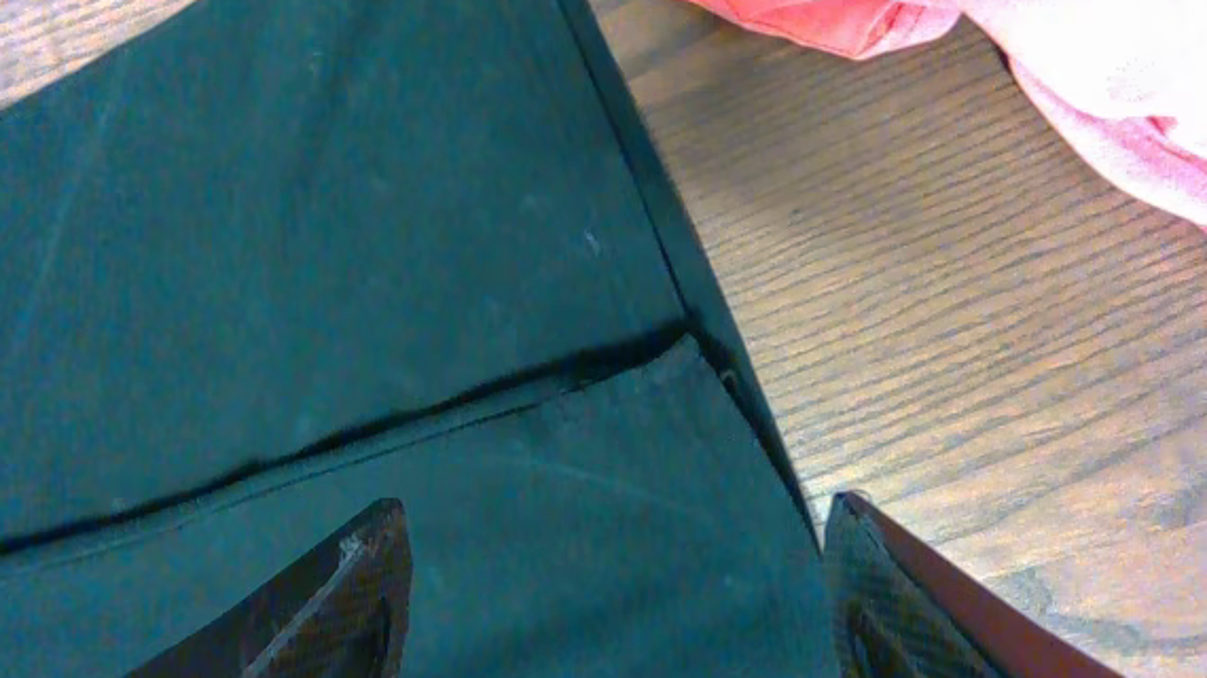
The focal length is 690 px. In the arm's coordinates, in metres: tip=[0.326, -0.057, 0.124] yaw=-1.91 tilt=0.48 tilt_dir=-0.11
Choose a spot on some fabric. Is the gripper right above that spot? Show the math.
Fabric: pixel (1138, 15)
Spot straight below the gripper: (660, 421)
Error right in the image ≈ 0.128 m
Error up in the image ≈ 0.115 m
Image right, in the arm's axes = (cos(yaw), sin(yaw)) = (cos(-1.91), sin(-1.91)) = (-0.333, -0.943)
Image up, in the arm's axes = (-sin(yaw), cos(yaw)) = (0.943, -0.333)
Move = error right · image right + error up · image up = 0.128 · (-0.333, -0.943) + 0.115 · (0.943, -0.333) = (0.066, -0.159) m
Target = tip + move = (0.326, -0.057) + (0.066, -0.159) = (0.392, -0.216) m
Length of the move = √(0.066² + (-0.159)²) = 0.172 m
Lined up (within 0.02 m)? 0.172 ≥ 0.02, so no
